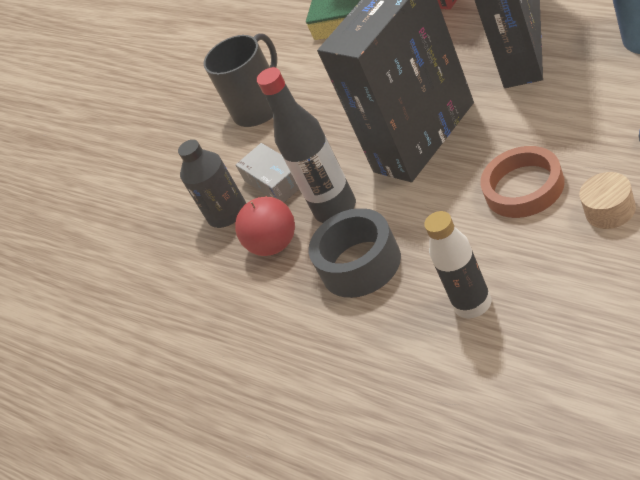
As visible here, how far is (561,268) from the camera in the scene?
1.375 metres

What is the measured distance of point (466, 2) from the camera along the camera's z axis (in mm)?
1785

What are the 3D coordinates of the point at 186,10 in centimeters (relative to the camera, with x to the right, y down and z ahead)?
(-22.9, -39.4, 205.9)

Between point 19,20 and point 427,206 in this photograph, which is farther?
point 19,20

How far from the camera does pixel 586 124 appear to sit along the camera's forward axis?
4.982ft

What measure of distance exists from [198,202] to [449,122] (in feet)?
1.155

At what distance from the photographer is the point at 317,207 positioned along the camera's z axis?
154.8cm

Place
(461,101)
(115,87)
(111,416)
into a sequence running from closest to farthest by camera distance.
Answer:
(111,416)
(461,101)
(115,87)

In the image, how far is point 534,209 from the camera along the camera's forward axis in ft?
4.725

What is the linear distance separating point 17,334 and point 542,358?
0.740 m

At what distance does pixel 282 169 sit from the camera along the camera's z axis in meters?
1.621

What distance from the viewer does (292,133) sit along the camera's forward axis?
57.63 inches

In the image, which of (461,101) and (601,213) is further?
(461,101)

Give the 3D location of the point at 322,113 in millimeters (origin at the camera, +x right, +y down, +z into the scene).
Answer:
(4, -183, 1729)

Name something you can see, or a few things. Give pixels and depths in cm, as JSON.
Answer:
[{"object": "cylinder", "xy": [607, 200], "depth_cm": 137.3}, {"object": "bottle", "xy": [306, 150], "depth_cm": 147.7}]

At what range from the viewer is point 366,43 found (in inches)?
56.33

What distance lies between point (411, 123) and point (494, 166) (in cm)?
12.1

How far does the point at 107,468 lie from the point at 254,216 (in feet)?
1.178
